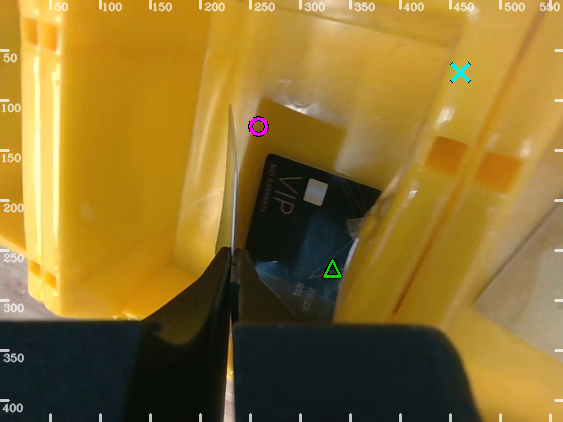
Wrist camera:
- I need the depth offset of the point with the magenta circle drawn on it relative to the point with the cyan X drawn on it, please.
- Approx. 0.096 m.
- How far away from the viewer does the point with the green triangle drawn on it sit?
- Approx. 0.178 m.
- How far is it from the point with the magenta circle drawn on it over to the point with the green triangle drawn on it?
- Approx. 0.074 m.
